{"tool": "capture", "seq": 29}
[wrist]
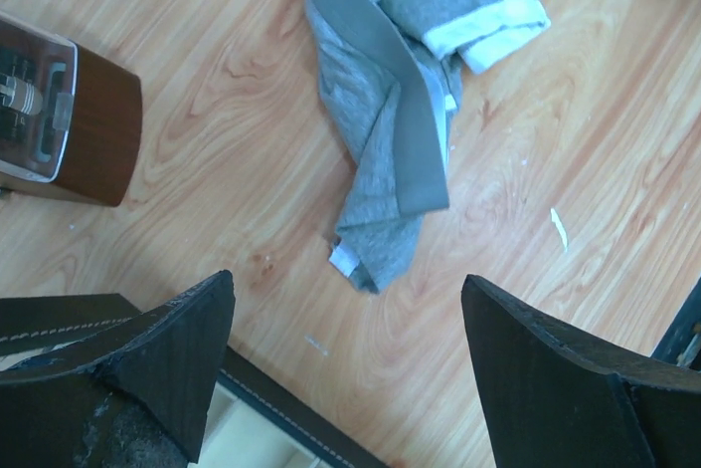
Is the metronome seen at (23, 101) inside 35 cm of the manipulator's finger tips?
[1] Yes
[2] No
[1] Yes
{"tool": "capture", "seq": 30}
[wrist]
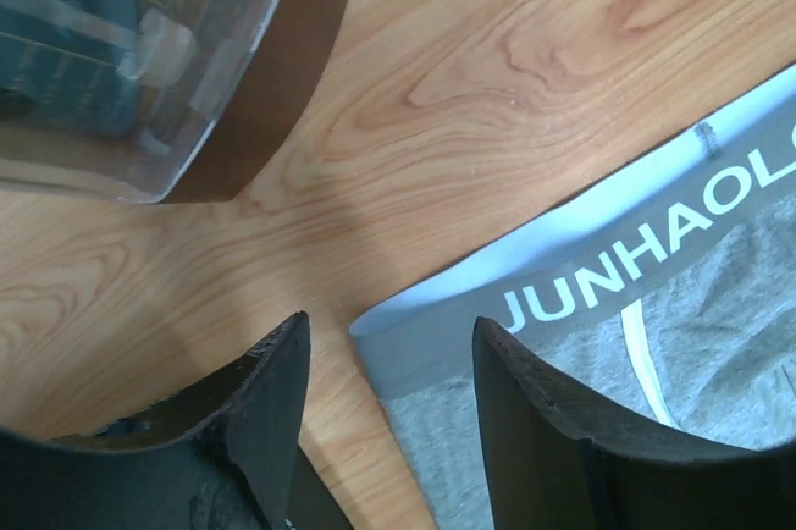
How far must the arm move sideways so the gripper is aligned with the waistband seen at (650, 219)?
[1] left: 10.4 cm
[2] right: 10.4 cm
[2] right: 10.4 cm
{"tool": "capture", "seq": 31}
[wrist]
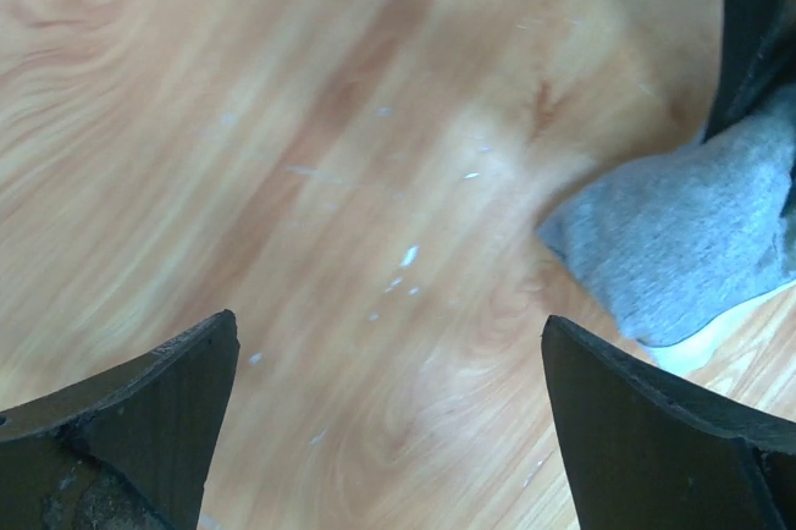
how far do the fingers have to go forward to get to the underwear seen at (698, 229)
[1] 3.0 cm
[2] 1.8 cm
[1] 3.0 cm
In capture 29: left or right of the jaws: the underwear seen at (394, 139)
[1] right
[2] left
[1] right
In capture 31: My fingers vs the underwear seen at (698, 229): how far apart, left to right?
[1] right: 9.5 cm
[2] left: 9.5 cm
[1] right: 9.5 cm
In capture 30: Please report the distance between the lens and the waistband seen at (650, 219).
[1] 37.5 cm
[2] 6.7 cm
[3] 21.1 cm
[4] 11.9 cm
[3] 21.1 cm
